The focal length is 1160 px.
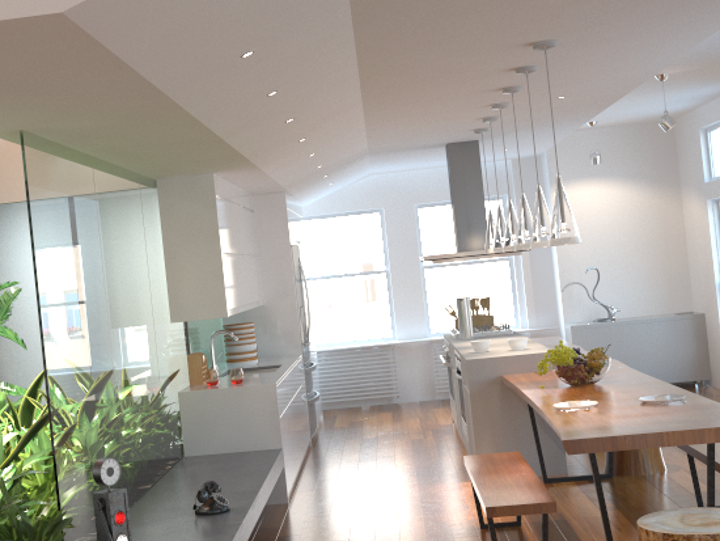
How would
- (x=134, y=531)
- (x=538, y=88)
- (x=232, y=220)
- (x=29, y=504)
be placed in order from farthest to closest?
(x=232, y=220), (x=538, y=88), (x=134, y=531), (x=29, y=504)

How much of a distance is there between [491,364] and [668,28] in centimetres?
294

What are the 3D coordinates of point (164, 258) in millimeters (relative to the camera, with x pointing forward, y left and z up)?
(7813, 1330, 80)

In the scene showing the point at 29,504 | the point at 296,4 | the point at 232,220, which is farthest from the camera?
the point at 232,220

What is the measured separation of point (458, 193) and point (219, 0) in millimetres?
6790

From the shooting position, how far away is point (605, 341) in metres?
11.9

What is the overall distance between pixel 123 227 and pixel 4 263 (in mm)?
2225

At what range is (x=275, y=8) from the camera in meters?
3.96

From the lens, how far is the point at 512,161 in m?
12.8

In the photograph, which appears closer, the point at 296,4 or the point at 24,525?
the point at 296,4

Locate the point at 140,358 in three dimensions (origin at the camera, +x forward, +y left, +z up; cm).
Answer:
(680, 130, -52)

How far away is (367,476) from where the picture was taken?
28.1ft

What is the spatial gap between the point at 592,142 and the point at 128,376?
23.5 feet

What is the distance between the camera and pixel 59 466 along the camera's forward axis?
16.2 ft

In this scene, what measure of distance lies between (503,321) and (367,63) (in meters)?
7.53

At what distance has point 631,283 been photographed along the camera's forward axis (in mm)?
12289

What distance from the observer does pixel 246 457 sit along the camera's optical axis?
7530mm

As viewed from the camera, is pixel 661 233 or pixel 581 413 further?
pixel 661 233

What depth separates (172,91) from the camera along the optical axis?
14.5 ft

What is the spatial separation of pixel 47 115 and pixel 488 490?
277 cm

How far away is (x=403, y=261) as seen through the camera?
42.2 feet

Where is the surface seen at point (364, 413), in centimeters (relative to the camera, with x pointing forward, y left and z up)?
(1227, -4, -150)
